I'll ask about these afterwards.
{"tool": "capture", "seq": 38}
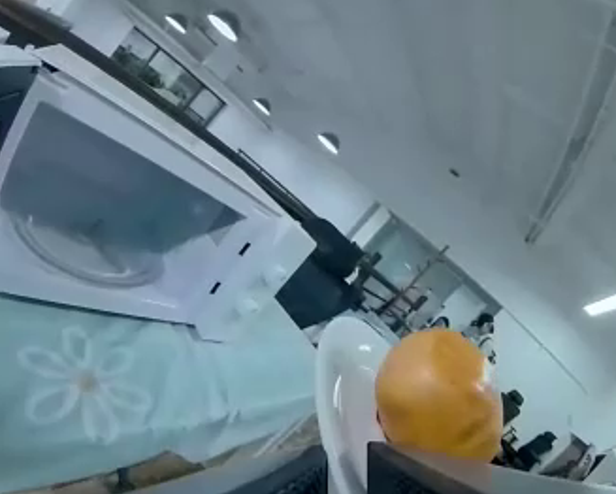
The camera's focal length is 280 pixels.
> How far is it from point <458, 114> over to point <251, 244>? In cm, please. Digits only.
401.3
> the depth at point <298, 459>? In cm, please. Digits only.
8.2
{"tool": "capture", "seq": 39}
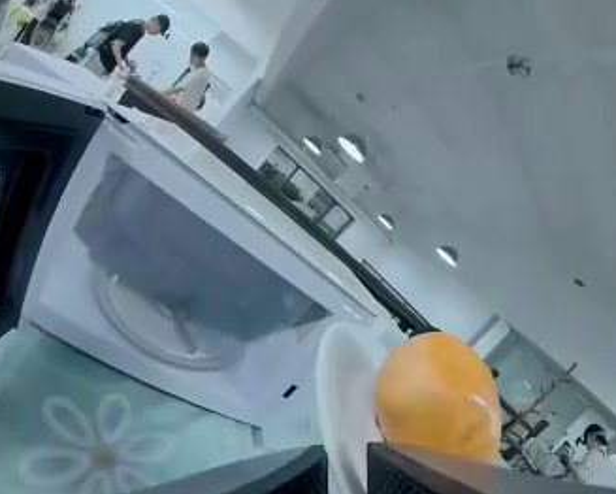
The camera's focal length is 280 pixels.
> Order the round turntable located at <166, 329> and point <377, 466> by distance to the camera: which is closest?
point <377, 466>
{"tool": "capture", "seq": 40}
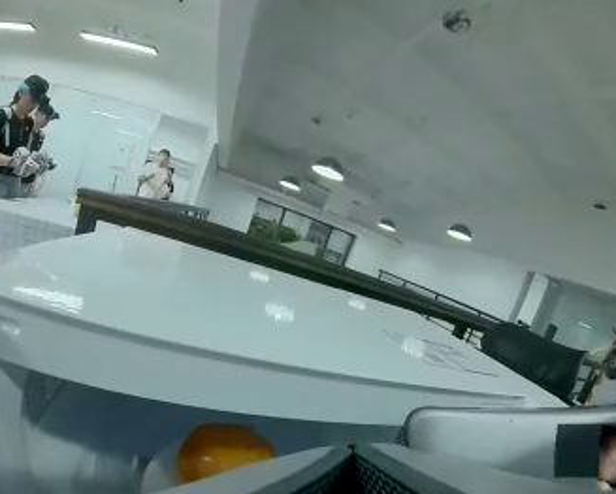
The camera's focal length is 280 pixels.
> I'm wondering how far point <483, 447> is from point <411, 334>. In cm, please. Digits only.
17.2
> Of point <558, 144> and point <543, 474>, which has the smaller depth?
point <543, 474>
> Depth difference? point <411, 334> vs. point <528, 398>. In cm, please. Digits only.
9.5
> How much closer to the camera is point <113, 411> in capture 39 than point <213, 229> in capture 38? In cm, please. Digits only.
18.8
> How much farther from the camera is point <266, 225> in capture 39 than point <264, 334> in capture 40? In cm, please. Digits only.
12.4
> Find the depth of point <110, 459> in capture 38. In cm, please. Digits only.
22.5
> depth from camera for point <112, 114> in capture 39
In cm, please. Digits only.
20.6
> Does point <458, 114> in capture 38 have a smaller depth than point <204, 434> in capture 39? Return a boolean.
False
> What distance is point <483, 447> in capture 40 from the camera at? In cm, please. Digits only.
8.1
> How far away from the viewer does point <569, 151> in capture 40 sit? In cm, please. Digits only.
257.9
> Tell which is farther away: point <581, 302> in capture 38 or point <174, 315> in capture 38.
point <581, 302> in capture 38
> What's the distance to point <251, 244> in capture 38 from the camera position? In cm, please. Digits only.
43.3
